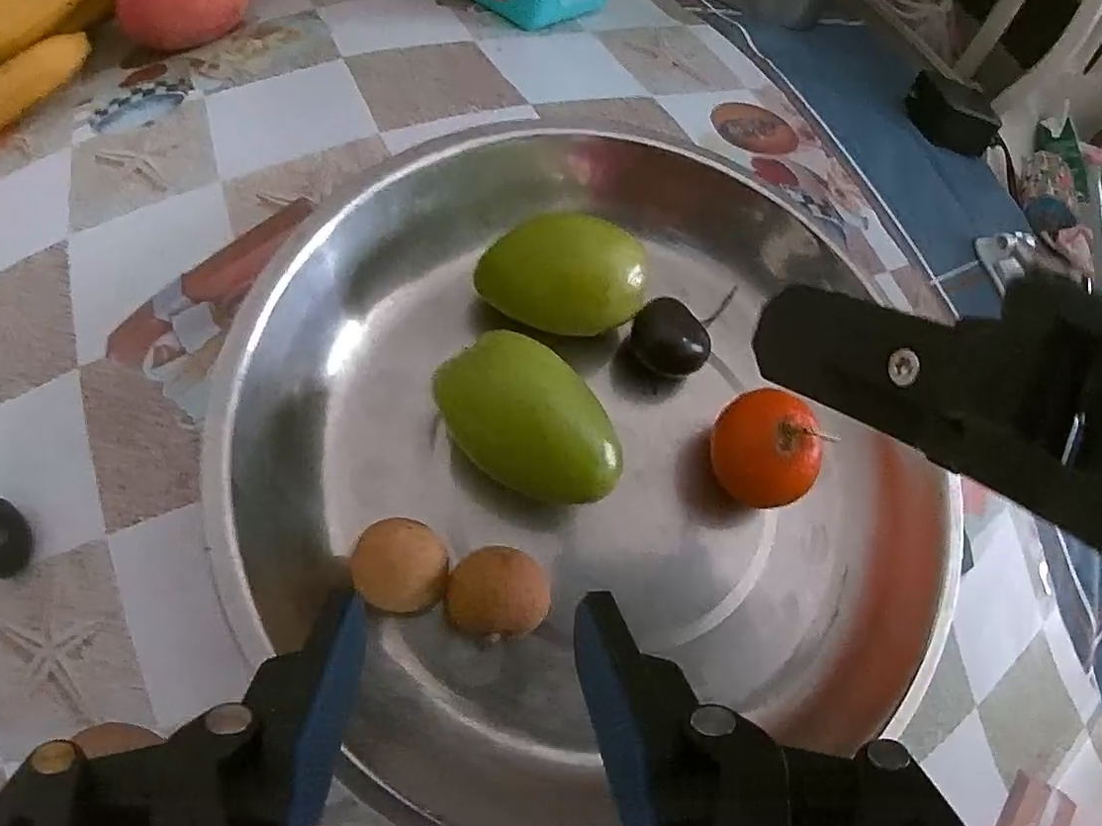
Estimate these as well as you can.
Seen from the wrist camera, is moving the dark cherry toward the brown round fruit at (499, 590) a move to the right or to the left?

Left.

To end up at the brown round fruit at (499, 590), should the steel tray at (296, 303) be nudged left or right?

Right.

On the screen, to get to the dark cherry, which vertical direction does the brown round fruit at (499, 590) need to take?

Up.

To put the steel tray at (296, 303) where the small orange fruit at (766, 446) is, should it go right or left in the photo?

Right.

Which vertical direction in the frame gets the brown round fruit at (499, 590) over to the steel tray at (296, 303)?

Up.

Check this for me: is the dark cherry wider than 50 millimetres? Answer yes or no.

No.

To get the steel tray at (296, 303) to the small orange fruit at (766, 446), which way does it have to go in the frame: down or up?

Down.

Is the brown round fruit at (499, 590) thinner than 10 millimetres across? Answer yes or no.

No.

